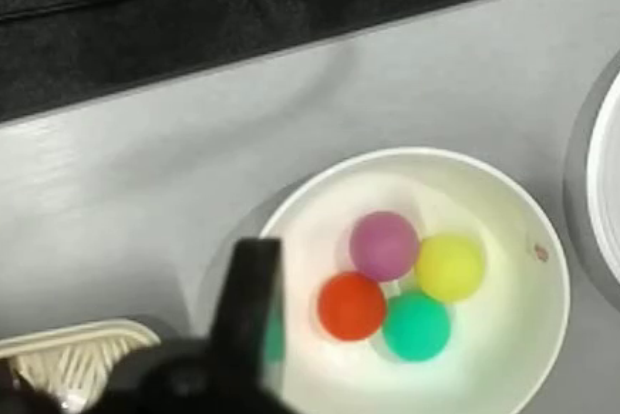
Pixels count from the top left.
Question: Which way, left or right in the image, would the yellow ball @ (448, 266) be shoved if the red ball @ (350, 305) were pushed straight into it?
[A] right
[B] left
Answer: [A]

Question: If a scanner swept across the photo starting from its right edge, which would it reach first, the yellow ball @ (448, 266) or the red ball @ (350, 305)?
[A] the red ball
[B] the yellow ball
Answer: [B]

